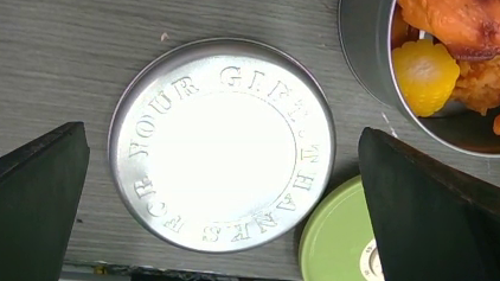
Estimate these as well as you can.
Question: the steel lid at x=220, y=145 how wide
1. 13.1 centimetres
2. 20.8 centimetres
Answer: 1. 13.1 centimetres

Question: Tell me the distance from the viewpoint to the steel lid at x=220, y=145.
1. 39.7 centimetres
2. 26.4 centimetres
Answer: 2. 26.4 centimetres

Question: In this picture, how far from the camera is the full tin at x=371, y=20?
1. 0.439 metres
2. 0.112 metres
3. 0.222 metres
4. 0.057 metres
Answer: 3. 0.222 metres

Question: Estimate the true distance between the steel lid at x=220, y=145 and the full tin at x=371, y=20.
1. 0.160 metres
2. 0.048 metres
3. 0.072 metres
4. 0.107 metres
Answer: 4. 0.107 metres

